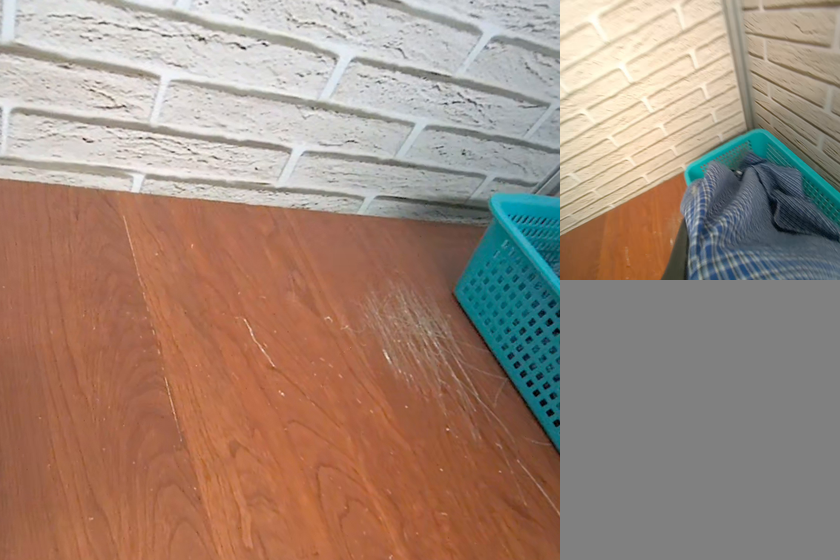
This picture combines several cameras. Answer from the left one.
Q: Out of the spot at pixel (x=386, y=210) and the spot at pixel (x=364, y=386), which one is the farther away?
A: The spot at pixel (x=386, y=210) is more distant.
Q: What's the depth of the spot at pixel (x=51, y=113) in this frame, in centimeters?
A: The depth is 42.9 cm.
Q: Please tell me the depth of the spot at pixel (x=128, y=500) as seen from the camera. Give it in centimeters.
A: Depth: 30.5 cm.
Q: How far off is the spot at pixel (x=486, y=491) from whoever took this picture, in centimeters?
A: Maybe 46.7 cm.
